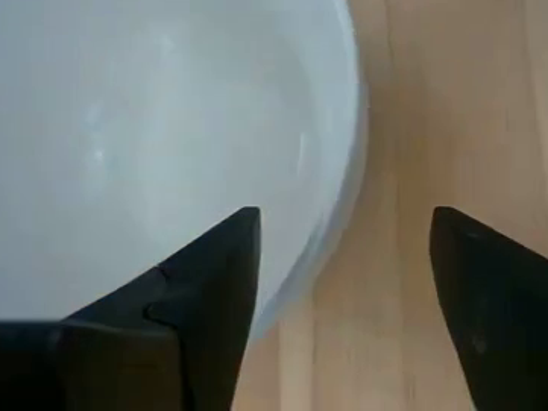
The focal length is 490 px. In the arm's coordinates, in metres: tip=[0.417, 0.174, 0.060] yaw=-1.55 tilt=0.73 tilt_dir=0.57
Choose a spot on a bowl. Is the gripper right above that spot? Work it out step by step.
Bowl: pixel (152, 99)
Where the gripper would land: (415, 243)
Offset right in the image ≈ -0.092 m
Offset up in the image ≈ 0.055 m
Image right, in the arm's axes = (cos(yaw), sin(yaw)) = (cos(-1.55), sin(-1.55)) = (0.021, -1.000)
Image up, in the arm's axes = (-sin(yaw), cos(yaw)) = (1.000, 0.021)
Move = offset right × image right + offset up × image up = -0.092 × (0.021, -1.000) + 0.055 × (1.000, 0.021) = (0.053, 0.093) m
Target = tip + move = (0.417, 0.174) + (0.053, 0.093) = (0.470, 0.267) m
Distance to move = √(0.053² + 0.093²) = 0.107 m
Lined up (within 0.02 m)? 0.107 ≥ 0.02, so no
